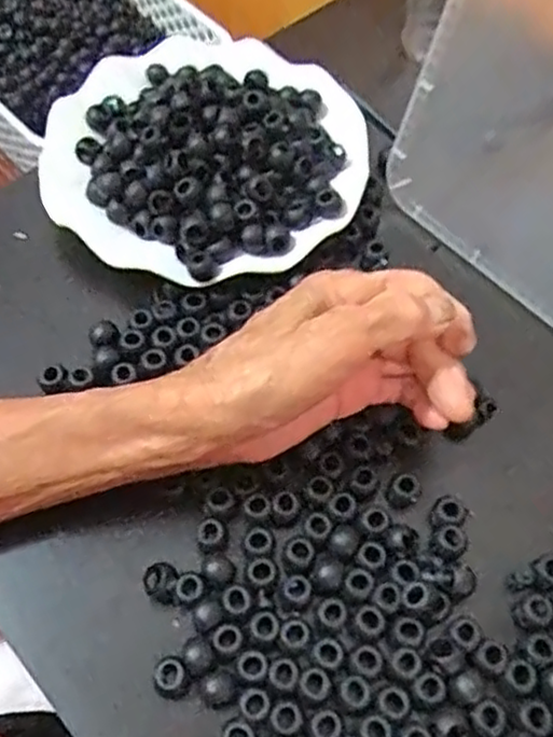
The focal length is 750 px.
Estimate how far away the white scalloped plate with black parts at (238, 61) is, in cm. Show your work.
Endpoints: (37, 160), (369, 160)
Physical size ≈ 19.3 cm
Size in the image = 369 - 37 = 332 px
Depth = focal length · physical size / size in the image = 750 · 19.3 / 332 = 43.6 cm
